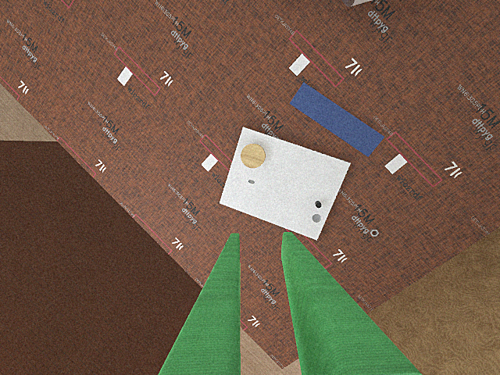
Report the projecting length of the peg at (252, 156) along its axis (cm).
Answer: 0.8
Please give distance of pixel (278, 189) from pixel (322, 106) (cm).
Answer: 12.4
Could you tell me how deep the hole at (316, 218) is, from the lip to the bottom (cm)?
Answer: 0.9
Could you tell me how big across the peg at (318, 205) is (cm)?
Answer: 0.8
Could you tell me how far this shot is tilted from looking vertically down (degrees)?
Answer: 14
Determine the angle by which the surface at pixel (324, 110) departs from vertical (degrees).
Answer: 90
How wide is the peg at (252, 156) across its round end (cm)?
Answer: 3.4
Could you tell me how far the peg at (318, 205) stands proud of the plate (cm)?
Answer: 1.0
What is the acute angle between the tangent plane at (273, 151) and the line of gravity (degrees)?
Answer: 90
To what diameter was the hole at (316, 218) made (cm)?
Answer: 1.3
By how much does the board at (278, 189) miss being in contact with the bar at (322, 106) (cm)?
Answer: 2.0
